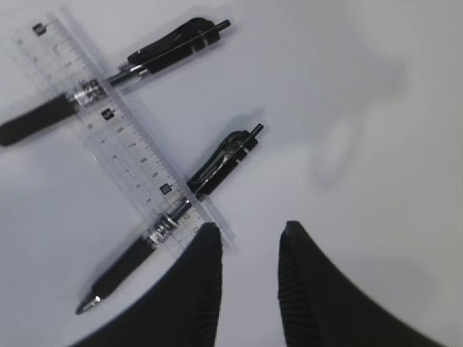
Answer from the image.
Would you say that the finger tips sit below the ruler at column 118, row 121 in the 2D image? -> Yes.
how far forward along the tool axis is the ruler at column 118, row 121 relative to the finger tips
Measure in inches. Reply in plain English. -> For the fingertips to be even with the ruler at column 118, row 121, the arm must advance 3.5 inches.
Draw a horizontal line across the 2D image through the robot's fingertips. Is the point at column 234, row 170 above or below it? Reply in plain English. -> In the 2D image, the point at column 234, row 170 is above the robot's fingertips.
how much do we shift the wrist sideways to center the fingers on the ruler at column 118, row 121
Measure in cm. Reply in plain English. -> Measured left/right from the fingertips, the ruler at column 118, row 121 sits 6.5 centimetres left.
